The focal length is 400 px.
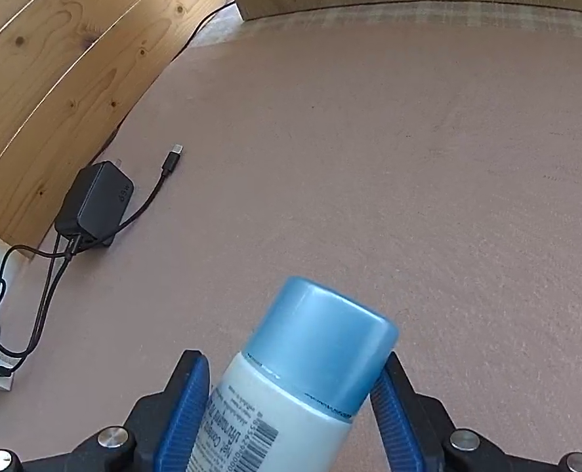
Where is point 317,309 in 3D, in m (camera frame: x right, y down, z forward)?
(0.006, 0.018, 0.098)

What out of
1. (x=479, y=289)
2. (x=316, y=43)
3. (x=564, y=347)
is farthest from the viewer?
(x=316, y=43)

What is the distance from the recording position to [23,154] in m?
0.338

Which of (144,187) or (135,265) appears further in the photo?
(144,187)

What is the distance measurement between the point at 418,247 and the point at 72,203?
0.265 m

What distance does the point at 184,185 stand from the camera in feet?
1.028

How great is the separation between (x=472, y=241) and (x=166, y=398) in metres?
0.168

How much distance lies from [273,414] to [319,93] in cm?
26.9

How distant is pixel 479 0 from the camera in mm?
303

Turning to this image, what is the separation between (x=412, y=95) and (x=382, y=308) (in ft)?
0.522

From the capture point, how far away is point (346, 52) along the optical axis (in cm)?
32.7

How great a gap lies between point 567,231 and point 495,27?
0.203 m

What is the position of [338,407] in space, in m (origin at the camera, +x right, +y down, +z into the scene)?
(0.012, 0.041, 0.092)

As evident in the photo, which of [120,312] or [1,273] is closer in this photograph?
[120,312]

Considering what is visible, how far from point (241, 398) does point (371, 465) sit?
10.0 cm

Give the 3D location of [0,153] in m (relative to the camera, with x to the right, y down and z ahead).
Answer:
(-0.283, -0.085, 0.317)

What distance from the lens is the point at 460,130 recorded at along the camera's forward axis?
0.235 m

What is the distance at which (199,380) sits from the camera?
9.9 cm

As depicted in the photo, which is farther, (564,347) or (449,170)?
(449,170)

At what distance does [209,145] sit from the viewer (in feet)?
1.076

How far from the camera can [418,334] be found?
182mm

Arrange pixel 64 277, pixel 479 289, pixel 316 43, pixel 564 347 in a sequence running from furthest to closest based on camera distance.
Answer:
pixel 316 43
pixel 64 277
pixel 479 289
pixel 564 347

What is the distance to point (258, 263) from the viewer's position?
242mm
